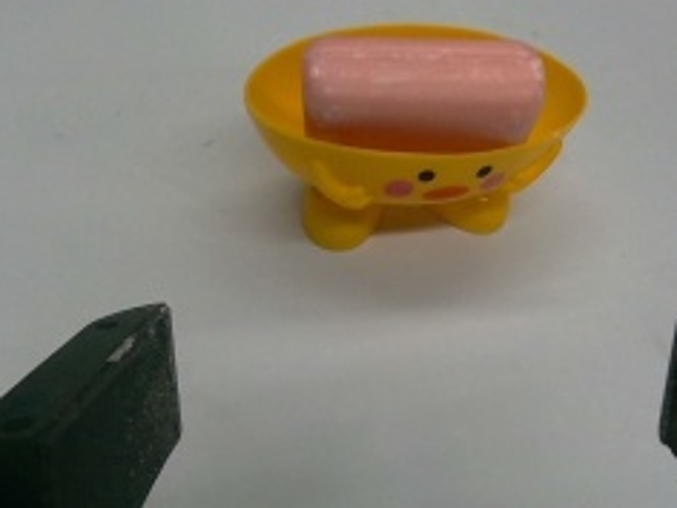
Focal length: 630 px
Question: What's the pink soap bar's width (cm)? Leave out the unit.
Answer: 3.4

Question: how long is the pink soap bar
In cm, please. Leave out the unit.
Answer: 7.4

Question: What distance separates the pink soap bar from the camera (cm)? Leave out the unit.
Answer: 19.1

